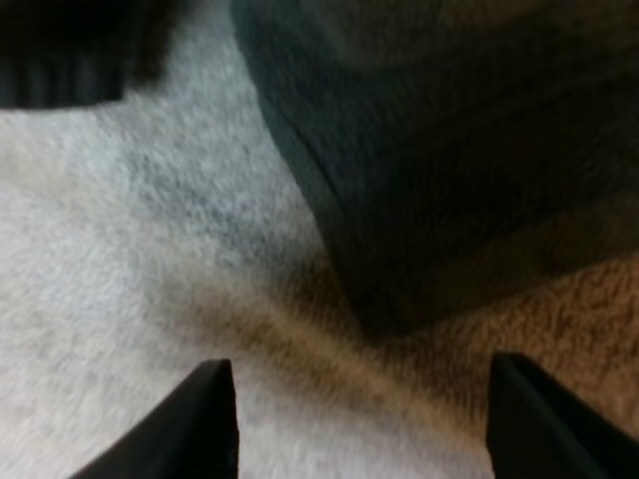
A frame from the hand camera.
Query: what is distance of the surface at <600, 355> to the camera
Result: 0.161 meters
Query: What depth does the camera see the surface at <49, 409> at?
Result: 0.196 meters
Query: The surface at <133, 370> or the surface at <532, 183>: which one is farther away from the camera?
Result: The surface at <133, 370>
